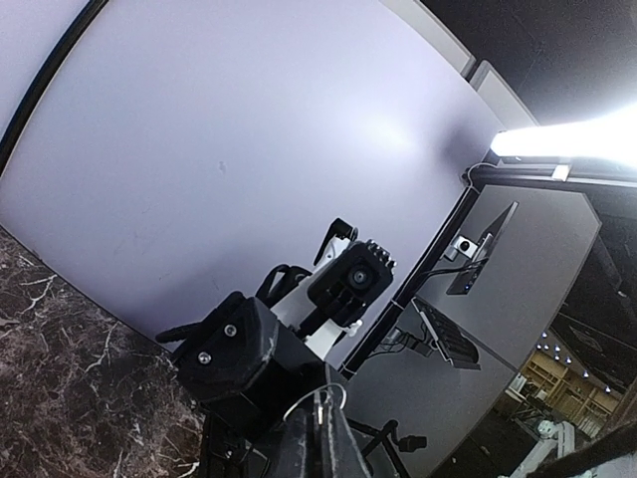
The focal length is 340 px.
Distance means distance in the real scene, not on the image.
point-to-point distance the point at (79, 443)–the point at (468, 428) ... 56.4 in
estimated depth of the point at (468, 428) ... 47.6 in
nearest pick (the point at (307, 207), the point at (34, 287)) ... the point at (34, 287)
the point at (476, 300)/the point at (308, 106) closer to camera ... the point at (308, 106)
